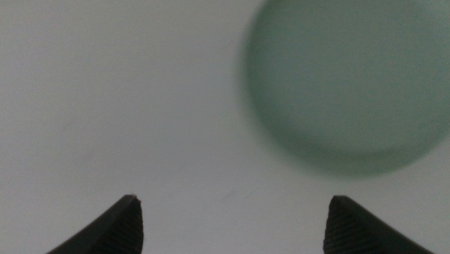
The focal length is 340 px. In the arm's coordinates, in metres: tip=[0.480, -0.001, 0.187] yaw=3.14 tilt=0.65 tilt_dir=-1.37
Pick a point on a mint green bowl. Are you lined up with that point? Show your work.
Mint green bowl: at (349, 78)
Spot straight below the gripper: (255, 227)
Gap right in the picture: about 0.081 m
Gap up in the picture: about 0.118 m
Picture right, in the arm's axes = (cos(yaw), sin(yaw)) = (cos(3.14), sin(3.14)) = (-1.000, 0.002)
Picture up, in the arm's axes = (-sin(yaw), cos(yaw)) = (-0.002, -1.000)
Move = gap right * picture right + gap up * picture up = 0.081 * (-1.000, 0.002) + 0.118 * (-0.002, -1.000) = (-0.081, -0.118) m
Goal = tip + move = (0.480, -0.001) + (-0.081, -0.118) = (0.399, -0.119) m
Length of the move = sqrt((-0.081)^2 + (-0.118)^2) = 0.143 m
Lined up (within 0.02 m)? 0.143 >= 0.02, so no
